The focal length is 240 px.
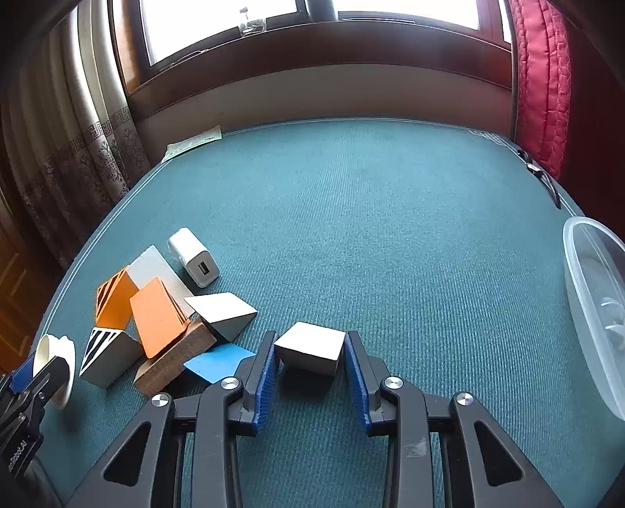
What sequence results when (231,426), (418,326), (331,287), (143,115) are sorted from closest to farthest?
(231,426) → (418,326) → (331,287) → (143,115)

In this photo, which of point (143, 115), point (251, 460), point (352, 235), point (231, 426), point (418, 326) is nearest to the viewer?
point (231, 426)

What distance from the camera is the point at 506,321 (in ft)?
0.391

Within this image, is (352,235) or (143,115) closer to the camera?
(352,235)

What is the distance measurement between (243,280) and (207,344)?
0.061 metres

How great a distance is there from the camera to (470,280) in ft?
0.472

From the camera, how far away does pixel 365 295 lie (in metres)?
0.149

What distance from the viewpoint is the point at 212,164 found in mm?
329

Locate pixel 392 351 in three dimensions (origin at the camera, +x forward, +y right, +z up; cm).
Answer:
(12.3, 4.3, -4.2)

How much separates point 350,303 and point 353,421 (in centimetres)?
7.1

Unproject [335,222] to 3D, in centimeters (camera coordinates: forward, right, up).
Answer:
(19.7, 1.8, 4.3)

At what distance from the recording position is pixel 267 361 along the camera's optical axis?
3.79 inches

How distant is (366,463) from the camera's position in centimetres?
8.7

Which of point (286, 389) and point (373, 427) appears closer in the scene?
point (373, 427)

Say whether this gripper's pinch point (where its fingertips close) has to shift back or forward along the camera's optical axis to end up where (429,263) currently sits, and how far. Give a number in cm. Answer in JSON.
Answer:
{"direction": "forward", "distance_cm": 2.9}

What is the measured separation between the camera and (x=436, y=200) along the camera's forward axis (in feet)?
0.671

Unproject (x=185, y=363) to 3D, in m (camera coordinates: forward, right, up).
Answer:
(0.104, -0.065, -0.045)

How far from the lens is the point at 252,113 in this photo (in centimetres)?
47.0

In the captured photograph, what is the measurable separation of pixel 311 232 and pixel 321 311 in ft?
0.242

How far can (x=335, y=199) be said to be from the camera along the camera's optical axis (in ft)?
0.720

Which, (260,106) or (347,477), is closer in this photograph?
(347,477)

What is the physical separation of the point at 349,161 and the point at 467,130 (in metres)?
0.317

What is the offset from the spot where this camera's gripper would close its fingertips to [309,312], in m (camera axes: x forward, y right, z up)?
(0.017, -0.004, 0.013)

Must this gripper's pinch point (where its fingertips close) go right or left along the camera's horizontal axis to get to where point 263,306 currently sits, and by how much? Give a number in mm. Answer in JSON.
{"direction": "left", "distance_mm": 34}

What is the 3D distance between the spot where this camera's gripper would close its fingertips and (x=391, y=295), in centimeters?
5.6

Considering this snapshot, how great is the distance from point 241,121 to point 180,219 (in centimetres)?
40.2

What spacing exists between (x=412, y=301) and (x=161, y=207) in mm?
317
